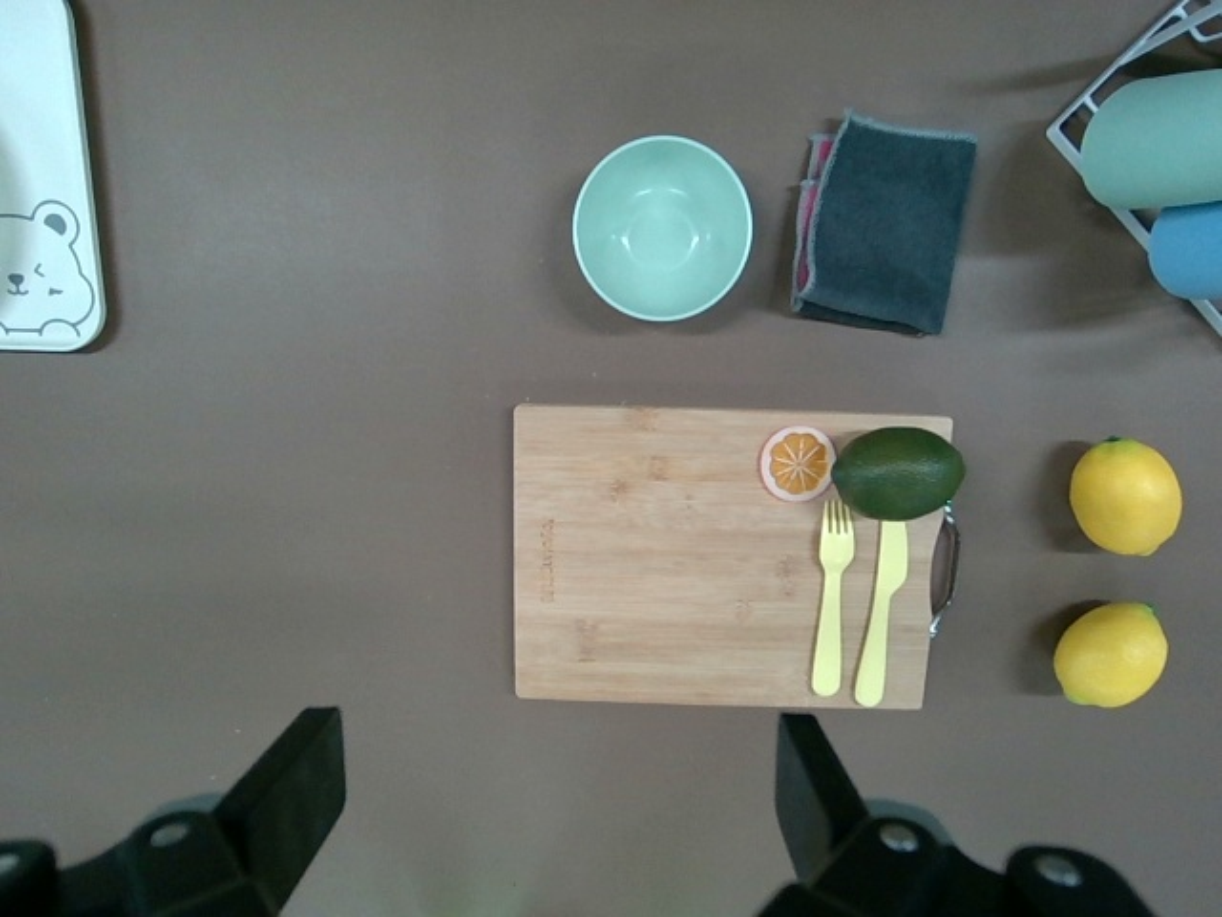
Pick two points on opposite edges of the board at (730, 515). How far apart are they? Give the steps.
True span ≈ 23.6 cm
Endpoints: (726, 704), (733, 412)
Apparent span = sqrt((733 - 726)^2 + (704 - 412)^2) = 292 px
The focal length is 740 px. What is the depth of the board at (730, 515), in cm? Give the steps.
Depth = focal length * true span / apparent span = 740 * 23.6 / 292 = 59.8 cm
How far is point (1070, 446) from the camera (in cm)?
56.3
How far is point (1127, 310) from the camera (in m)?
0.544
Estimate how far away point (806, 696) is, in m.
0.592
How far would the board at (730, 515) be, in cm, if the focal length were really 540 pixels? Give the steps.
Depth = focal length * true span / apparent span = 540 * 23.6 / 292 = 43.6 cm
